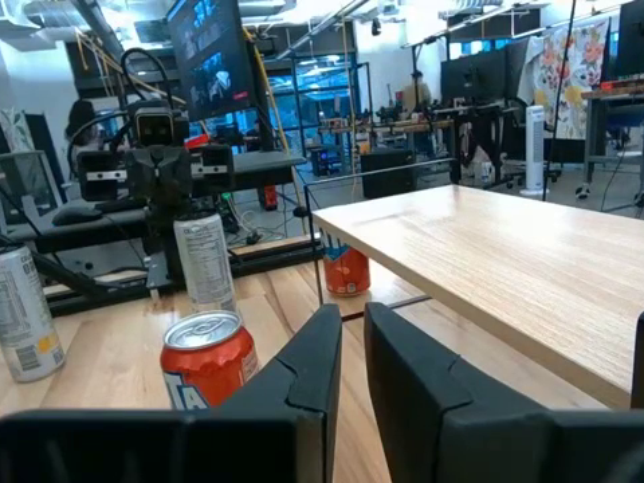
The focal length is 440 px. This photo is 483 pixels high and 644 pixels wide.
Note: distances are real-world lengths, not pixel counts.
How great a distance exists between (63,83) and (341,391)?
210.78 inches

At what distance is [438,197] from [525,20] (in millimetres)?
5532

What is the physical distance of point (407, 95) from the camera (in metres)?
4.857

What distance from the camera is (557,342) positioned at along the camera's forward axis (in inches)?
7.53

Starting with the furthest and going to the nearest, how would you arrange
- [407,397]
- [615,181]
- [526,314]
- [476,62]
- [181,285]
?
[476,62] → [615,181] → [181,285] → [526,314] → [407,397]

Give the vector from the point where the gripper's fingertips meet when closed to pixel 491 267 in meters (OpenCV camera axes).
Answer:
(0.101, -0.003, 0.173)

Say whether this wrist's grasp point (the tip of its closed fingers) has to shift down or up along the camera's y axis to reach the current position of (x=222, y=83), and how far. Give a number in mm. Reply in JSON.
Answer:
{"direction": "up", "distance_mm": 460}

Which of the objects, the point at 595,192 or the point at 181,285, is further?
the point at 595,192

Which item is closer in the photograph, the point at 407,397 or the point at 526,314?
the point at 407,397

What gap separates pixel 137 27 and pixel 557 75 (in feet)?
15.141

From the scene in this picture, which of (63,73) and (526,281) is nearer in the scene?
(526,281)

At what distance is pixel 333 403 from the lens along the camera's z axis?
0.242 ft

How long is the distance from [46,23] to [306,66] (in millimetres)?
2682

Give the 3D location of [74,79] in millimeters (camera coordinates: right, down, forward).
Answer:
(-2672, -1744, 4637)

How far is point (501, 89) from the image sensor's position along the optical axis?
4.400 meters

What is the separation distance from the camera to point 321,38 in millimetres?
4870

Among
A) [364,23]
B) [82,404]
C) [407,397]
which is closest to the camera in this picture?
[407,397]

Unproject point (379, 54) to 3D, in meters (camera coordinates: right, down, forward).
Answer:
(0.641, -2.111, 4.932)

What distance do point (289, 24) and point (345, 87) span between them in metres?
0.934

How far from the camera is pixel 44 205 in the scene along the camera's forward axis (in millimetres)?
3481

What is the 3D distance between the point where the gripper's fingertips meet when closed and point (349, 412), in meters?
0.307

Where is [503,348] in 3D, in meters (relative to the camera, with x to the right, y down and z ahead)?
(0.190, 0.112, 0.457)

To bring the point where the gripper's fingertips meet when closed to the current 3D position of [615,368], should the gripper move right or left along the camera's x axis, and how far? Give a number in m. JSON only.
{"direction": "right", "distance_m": 0.106}

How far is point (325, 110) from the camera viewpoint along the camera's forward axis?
16.284 feet

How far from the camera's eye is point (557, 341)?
19.2 cm

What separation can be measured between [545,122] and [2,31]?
5645mm

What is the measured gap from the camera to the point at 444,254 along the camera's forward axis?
319 millimetres
